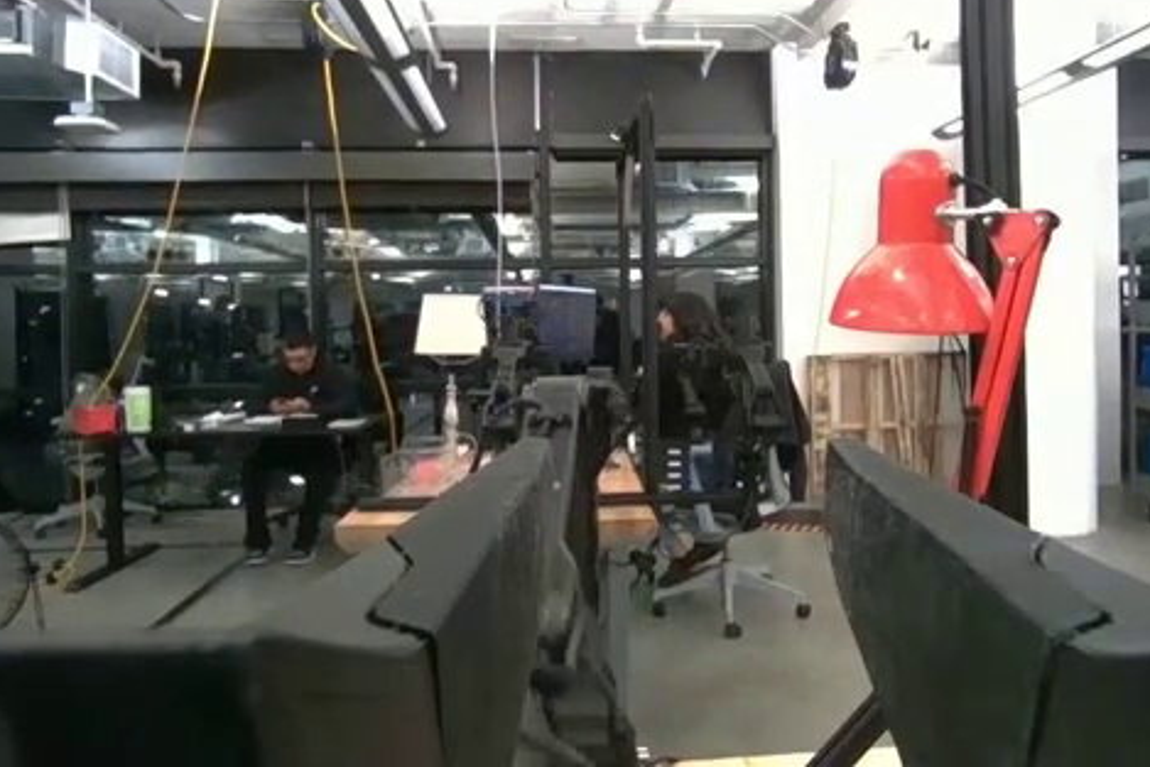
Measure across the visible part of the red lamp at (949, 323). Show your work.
Real span ≈ 13.4 cm
Endpoints: (837, 295), (1022, 342)
Apparent span = √((1022 − 837)² + (342 − 295)²) = 191 px
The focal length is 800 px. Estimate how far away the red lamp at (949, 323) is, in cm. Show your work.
Distance = focal length × real span / apparent span = 800 × 13.4 / 191 = 56.1 cm
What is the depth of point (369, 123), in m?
5.043
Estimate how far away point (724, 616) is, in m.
3.306
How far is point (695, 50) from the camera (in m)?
5.202
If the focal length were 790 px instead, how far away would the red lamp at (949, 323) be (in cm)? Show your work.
Distance = focal length × real span / apparent span = 790 × 13.4 / 191 = 55.4 cm
